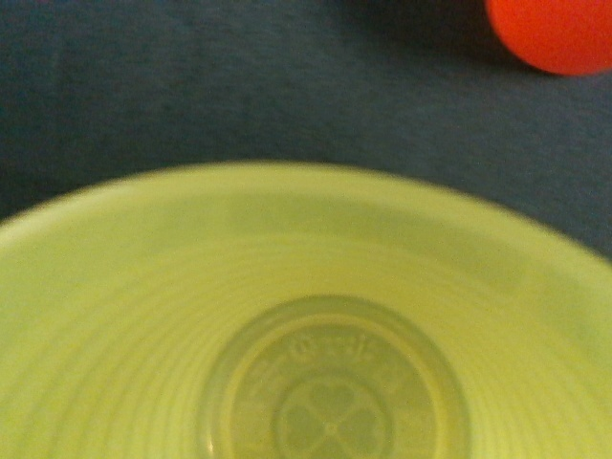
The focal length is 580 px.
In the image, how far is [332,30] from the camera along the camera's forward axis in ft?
0.66

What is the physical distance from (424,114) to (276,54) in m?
0.06

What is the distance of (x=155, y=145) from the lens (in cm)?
20.2

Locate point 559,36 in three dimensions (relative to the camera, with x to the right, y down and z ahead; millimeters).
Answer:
(81, -62, 188)

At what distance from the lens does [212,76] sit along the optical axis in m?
0.20

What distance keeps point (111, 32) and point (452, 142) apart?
4.85 inches

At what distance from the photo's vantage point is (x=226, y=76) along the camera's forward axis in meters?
0.20

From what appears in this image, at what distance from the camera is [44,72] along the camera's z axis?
203mm

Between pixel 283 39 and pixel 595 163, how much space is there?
0.374 feet

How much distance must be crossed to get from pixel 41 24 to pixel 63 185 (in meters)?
0.06

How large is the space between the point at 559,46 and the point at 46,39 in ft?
0.56

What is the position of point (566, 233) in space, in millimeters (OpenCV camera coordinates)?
(88, 1, 199)

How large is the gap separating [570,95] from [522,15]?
32 mm

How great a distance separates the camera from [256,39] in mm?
201

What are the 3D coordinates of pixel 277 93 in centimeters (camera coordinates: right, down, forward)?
(-1.0, -4.7, 20.1)

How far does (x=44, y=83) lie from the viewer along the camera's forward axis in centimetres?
20.3

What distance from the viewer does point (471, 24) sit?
19.9 cm

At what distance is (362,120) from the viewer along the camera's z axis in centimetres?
20.0
